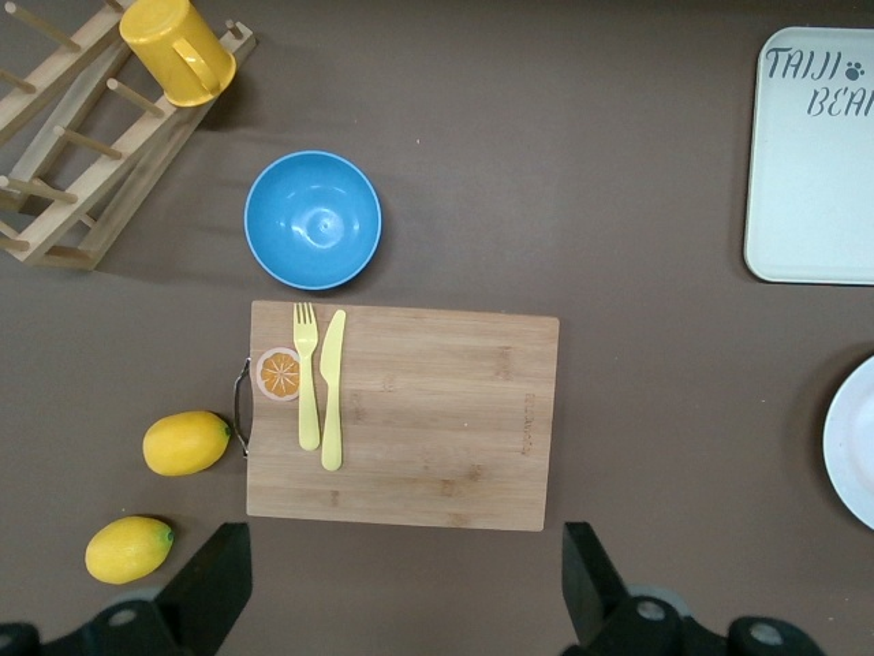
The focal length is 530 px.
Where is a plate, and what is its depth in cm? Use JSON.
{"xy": [848, 443], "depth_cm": 57.2}
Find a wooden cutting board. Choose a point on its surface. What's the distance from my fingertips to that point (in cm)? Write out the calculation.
Where the fingertips would meet: pixel (408, 534), depth ≈ 16.4 cm
Wooden cutting board: pixel (447, 395), depth ≈ 57.1 cm
Forward = object depth - fingertip depth = 57.1 - 16.4 = 40.7 cm
Right of the fingertips ≈ 1.6 cm
Down from the fingertips ≈ 0.4 cm
Total distance = sqrt(forward^2 + right^2 + down^2) = sqrt(40.7^2 + 1.6^2 + 0.4^2) = 40.7 cm
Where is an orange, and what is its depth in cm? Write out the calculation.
Pixel: (277, 372)
Opposite edges: (277, 347), (277, 399)
Span in the image = 399 - 347 = 52 px
Actual span ≈ 5.6 cm
Depth = focal length * actual span / span in the image = 530 * 5.6 / 52 = 57.1 cm
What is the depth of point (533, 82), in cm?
56.3
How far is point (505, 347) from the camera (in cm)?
56.8
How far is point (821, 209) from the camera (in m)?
0.572
